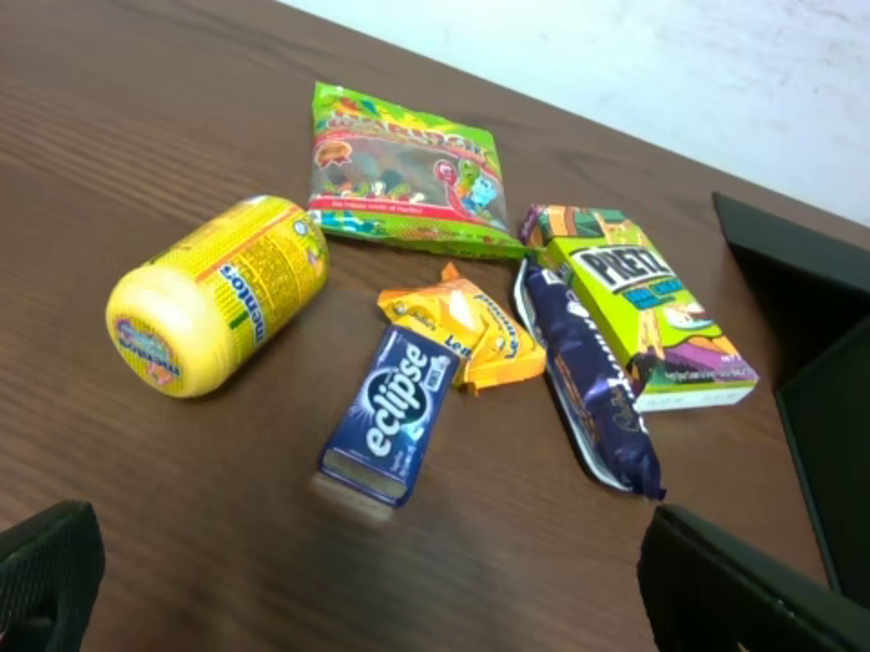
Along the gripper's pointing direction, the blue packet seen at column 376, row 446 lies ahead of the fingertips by 120 millimetres.
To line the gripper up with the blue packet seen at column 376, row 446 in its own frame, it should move 4 millimetres to the right and 75 millimetres down.
